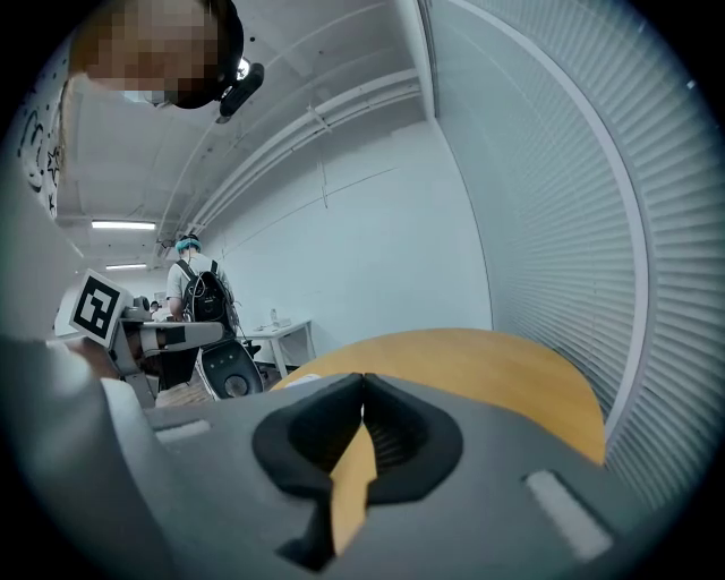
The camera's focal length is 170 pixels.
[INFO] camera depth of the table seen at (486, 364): 0.46 metres
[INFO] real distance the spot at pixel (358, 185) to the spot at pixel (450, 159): 0.98 metres
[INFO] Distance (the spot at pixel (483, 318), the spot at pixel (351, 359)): 1.32 metres
